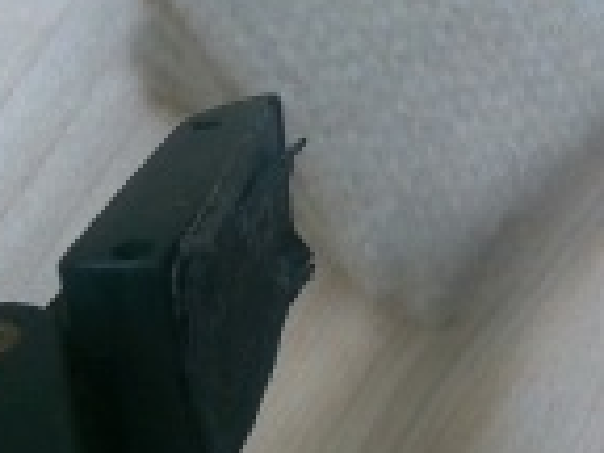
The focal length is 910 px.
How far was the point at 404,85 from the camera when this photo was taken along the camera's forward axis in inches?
5.15

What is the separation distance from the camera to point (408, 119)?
13.1 cm

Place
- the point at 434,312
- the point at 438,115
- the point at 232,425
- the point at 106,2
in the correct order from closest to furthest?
1. the point at 232,425
2. the point at 438,115
3. the point at 434,312
4. the point at 106,2

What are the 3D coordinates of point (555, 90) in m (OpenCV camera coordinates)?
(0.038, -0.021, 0.133)

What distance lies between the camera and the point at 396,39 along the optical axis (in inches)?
5.14

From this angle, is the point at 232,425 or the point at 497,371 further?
the point at 497,371

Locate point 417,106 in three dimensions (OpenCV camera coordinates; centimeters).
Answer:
(1.7, -1.7, 13.1)

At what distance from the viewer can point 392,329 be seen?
0.160 metres

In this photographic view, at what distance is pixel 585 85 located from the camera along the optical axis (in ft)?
0.438

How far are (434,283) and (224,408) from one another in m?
0.063

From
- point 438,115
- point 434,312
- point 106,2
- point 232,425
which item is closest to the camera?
point 232,425

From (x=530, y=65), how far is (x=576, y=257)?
46 mm

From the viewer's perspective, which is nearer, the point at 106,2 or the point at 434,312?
the point at 434,312

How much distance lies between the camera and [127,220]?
83mm

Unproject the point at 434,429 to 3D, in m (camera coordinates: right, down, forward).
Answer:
(0.023, 0.035, 0.155)

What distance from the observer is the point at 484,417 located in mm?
156

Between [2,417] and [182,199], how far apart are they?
2.4cm

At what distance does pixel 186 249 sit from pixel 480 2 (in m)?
0.072

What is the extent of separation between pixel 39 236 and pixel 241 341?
0.084m

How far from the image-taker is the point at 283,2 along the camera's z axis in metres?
0.133

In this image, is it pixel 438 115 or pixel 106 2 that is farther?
pixel 106 2

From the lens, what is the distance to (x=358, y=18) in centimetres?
13.1

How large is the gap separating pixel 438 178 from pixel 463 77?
0.050 feet
